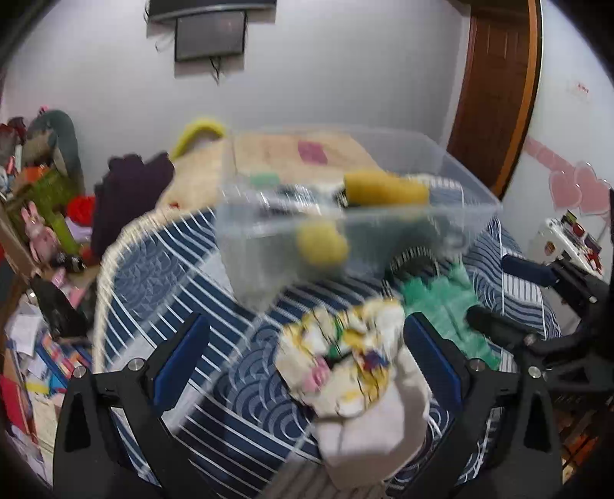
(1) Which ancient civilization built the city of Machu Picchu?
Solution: The Inca civilization built Machu Picchu in the fifteenth century.
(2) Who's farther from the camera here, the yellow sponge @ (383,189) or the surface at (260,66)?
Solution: The surface at (260,66).
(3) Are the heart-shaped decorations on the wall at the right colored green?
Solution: No, the heart-shaped decorations are pink.
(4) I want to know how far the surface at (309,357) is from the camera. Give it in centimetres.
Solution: 12.9 centimetres.
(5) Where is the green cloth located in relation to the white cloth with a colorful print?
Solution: The green cloth is next to the white printed cloth, on its right side.
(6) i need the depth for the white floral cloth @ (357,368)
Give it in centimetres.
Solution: 10.9 centimetres.
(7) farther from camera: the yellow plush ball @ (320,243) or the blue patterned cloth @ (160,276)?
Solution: The blue patterned cloth.
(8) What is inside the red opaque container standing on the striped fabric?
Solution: The container is clear, not red.
